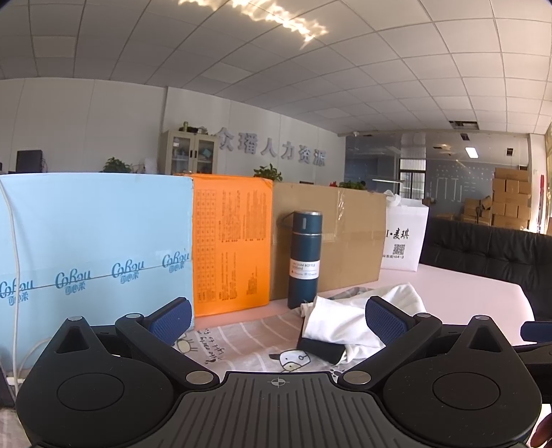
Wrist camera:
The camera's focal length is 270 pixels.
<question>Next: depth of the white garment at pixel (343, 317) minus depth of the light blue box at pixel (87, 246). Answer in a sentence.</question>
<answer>Taking the light blue box at pixel (87, 246) as the reference, the white garment at pixel (343, 317) is farther away by 0.15 metres.</answer>
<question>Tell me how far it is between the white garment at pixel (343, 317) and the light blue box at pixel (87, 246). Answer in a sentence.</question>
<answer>The actual distance between the white garment at pixel (343, 317) and the light blue box at pixel (87, 246) is close to 0.42 metres.</answer>
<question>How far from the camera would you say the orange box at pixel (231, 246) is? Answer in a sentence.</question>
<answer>The picture puts the orange box at pixel (231, 246) at a depth of 0.55 metres.</answer>
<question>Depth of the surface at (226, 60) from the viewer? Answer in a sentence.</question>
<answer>The camera sees the surface at (226, 60) at a depth of 2.91 metres.</answer>
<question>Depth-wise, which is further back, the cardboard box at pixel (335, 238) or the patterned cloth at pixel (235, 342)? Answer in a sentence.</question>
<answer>Comparing the patterned cloth at pixel (235, 342) and the cardboard box at pixel (335, 238), the more distant object is the cardboard box.</answer>
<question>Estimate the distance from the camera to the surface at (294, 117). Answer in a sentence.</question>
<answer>From the lens, the surface at (294, 117) is about 5.33 metres away.</answer>
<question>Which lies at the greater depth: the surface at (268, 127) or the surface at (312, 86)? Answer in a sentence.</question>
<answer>Of the surface at (268, 127) and the surface at (312, 86), the one with the larger depth is the surface at (268, 127).</answer>
